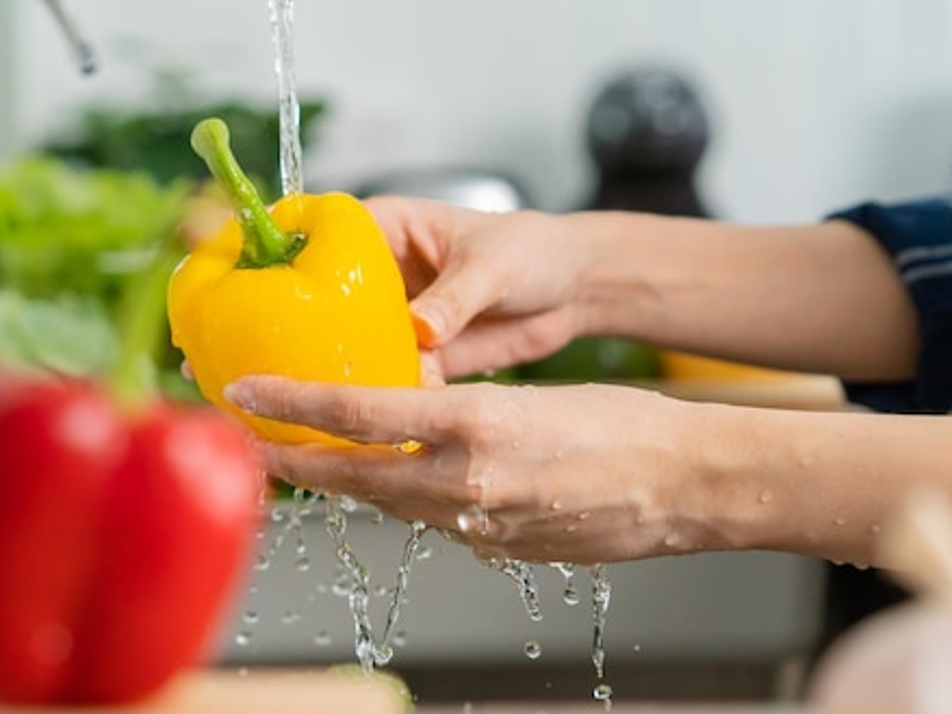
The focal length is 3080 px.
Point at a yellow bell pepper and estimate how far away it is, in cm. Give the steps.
Pixel: (289, 296)
Edge pixels: (191, 133), (380, 385)
Size in the image = √((380 - 191)² + (385 - 133)²) = 315 px
True size ≈ 11.9 cm
Distance = focal length × true size / size in the image = 3080 × 11.9 / 315 = 116.4 cm
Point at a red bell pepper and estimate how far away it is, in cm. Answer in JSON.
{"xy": [76, 537], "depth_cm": 76.0}
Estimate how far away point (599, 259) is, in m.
1.377
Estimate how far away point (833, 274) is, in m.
1.396
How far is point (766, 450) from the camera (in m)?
1.102
